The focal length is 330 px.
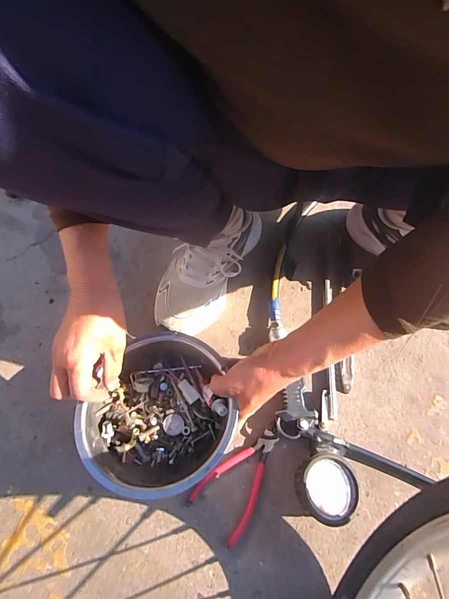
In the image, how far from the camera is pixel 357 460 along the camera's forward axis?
1.416ft

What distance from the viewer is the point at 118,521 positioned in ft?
1.33

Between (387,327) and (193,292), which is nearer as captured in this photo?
(387,327)

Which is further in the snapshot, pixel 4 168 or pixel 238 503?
pixel 238 503

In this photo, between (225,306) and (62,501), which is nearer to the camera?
(62,501)

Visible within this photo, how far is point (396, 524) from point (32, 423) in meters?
0.46

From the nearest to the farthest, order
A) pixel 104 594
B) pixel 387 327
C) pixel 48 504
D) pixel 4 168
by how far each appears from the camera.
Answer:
pixel 4 168 < pixel 387 327 < pixel 104 594 < pixel 48 504

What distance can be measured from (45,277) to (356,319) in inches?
19.75

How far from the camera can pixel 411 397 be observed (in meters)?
0.47

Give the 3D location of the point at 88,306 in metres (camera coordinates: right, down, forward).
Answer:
(-0.143, 0.007, 0.352)

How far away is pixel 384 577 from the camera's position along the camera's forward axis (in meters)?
0.32

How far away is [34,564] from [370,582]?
0.37m

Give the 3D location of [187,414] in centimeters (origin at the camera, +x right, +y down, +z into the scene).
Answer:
(-4.7, 14.3, 41.8)

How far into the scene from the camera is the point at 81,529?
40.3 centimetres

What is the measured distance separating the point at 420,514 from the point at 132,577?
1.043 ft

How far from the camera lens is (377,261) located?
12.67 inches

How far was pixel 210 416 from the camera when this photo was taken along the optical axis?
434 mm

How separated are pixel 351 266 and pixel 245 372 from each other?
30.6 centimetres

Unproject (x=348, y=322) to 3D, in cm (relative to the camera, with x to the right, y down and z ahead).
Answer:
(11.7, 2.2, 31.8)

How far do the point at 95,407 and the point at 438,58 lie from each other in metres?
0.44

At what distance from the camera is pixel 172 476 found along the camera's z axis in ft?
1.36

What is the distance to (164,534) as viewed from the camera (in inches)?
15.76

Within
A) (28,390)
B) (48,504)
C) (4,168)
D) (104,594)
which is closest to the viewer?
(4,168)
